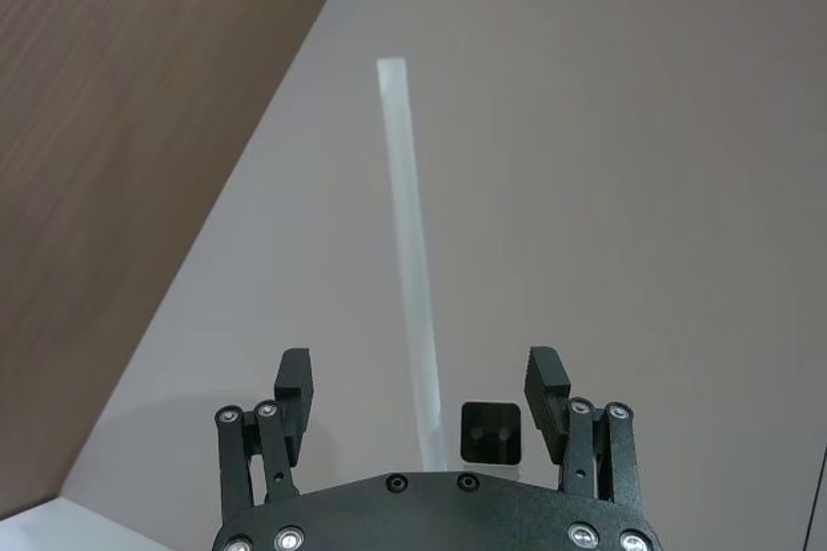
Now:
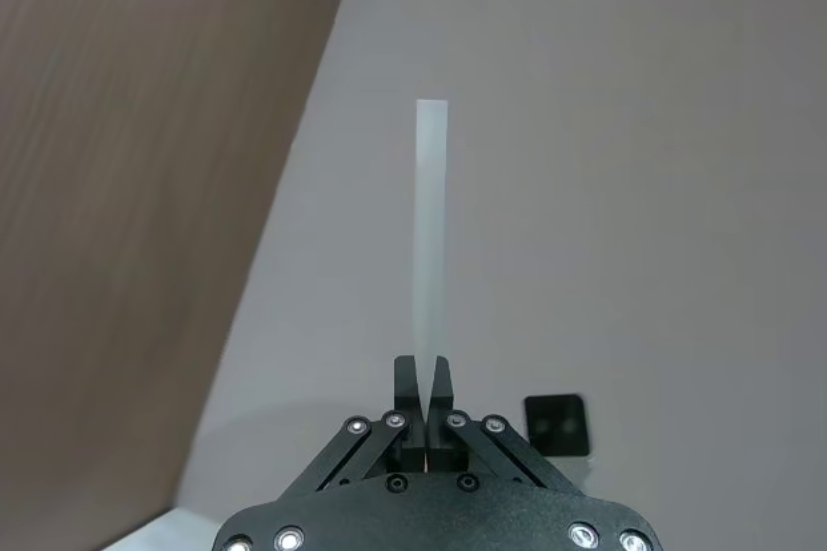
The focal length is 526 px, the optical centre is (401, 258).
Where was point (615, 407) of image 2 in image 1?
[533, 437]
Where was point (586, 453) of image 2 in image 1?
[517, 461]
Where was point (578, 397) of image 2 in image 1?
[515, 405]
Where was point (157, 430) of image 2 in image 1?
[60, 407]
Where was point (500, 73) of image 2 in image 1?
[467, 104]
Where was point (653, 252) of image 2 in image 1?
[585, 293]
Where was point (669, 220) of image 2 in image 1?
[603, 265]
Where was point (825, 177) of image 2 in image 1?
[738, 248]
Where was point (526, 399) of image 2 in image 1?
[464, 405]
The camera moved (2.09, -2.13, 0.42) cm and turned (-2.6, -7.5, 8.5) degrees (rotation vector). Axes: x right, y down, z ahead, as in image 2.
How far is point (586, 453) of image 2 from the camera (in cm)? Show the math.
Same point in image 1: (517, 461)
Lens distortion: small
Without the rotation = (517, 461) rotated by (2.6, 7.5, -8.5) degrees = (617, 417)
Parallax in y = 417 - 453 = -36 px
Pixels from centre = 417 - 258 = 159 px
Depth = (focal length * move down - pixels from centre * move ahead) / parallax = (526 * (-2.13) - 159 * 0.42) / (-36) = (-1120.38 - 66.78) / (-36) = -1187.16 / (-36) = 33.0 cm
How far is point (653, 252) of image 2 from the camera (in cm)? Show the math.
Same point in image 1: (585, 293)
Lens distortion: small
Without the rotation = (585, 293) rotated by (2.6, 7.5, -8.5) degrees = (668, 236)
Parallax in y = 236 - 252 = -16 px
Pixels from centre = 236 - 258 = -22 px
Depth = (focal length * move down - pixels from centre * move ahead) / parallax = (526 * (-2.13) - (-22) * 0.42) / (-16) = (-1120.38 - (-9.24)) / (-16) = -1111.14 / (-16) = 69.4 cm
